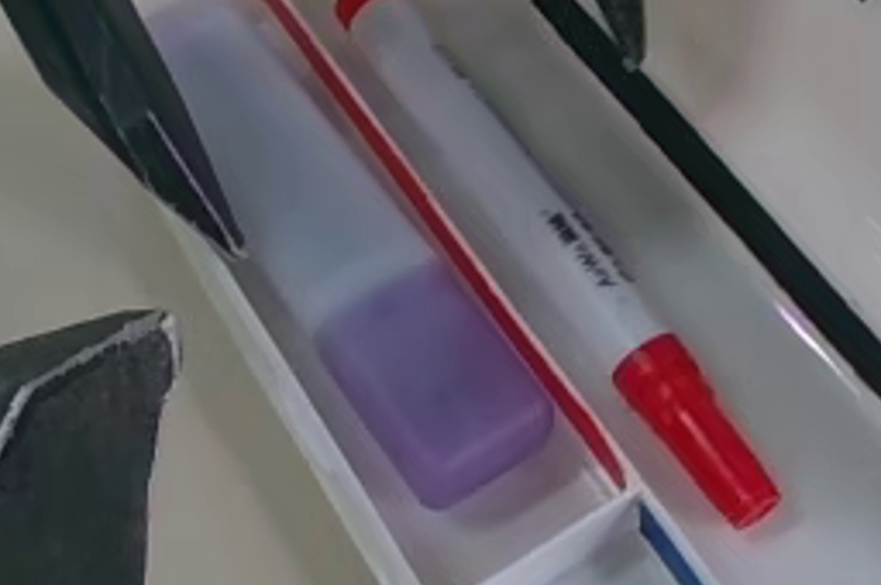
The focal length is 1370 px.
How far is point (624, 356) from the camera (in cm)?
23.3
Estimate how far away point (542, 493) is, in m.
0.222
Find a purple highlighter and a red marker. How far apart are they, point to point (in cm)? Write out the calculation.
Purple highlighter: at (449, 400), depth ≈ 21.9 cm
Red marker: at (662, 383), depth ≈ 22.3 cm
Offset across the image ≈ 3.5 cm
Depth offset = 22.3 - 21.9 = 0.4 cm
Total distance = √(offset across the image² + depth offset²) = √(3.5² + 0.4²) = 3.5 cm
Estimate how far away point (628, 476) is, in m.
0.217
